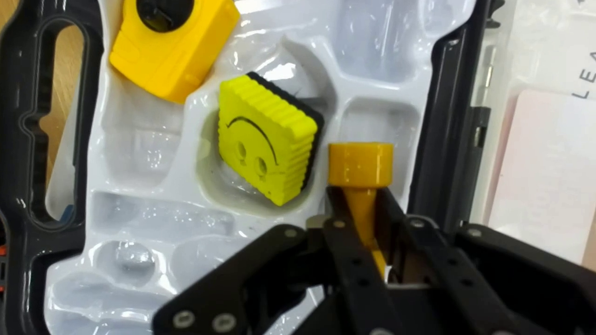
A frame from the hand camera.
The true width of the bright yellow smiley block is 5.2 centimetres.
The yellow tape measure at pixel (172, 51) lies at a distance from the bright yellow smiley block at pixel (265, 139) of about 6.3 centimetres.
